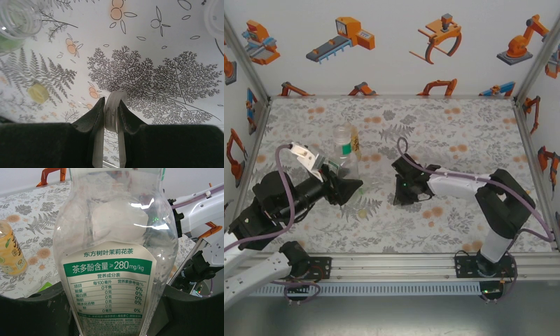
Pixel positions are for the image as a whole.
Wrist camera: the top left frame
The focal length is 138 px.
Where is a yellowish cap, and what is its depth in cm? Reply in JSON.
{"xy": [37, 93], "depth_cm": 19.8}
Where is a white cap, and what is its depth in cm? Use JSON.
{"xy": [112, 113], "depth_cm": 12.3}
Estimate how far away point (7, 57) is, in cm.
19.7
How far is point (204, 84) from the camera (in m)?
0.112
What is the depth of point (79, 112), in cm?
20.4
